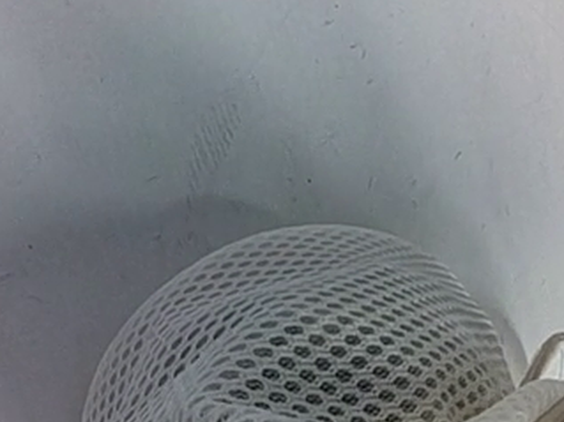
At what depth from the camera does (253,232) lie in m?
0.234

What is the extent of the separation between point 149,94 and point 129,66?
0.012 m

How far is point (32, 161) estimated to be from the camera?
18.4 cm

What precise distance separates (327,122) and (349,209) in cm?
3.9

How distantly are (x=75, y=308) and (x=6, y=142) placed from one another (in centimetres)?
5.8

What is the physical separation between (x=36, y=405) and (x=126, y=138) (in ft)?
0.312

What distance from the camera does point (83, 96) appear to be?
19.6 centimetres

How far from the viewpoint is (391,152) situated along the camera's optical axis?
285 mm

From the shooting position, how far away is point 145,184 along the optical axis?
20.8 centimetres

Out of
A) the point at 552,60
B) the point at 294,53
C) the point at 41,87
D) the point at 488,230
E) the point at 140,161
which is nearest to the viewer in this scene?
the point at 41,87

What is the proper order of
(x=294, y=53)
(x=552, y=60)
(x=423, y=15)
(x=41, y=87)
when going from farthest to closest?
(x=552, y=60), (x=423, y=15), (x=294, y=53), (x=41, y=87)

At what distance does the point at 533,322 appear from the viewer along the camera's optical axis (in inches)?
14.05

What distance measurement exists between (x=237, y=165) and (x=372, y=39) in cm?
10.1

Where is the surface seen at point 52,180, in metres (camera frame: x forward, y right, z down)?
(0.188, -0.075, -0.010)

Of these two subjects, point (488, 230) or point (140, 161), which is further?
point (488, 230)

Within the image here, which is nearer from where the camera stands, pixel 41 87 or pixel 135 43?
pixel 41 87

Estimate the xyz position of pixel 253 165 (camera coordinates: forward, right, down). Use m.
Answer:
(0.236, -0.011, -0.018)

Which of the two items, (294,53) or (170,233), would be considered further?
(294,53)

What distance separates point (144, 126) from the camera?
8.23 inches

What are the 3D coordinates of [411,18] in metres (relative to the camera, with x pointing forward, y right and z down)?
(0.301, 0.067, -0.101)

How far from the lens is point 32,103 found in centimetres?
18.5

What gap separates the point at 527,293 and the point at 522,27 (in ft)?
0.585

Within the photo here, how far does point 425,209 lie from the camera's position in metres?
0.297
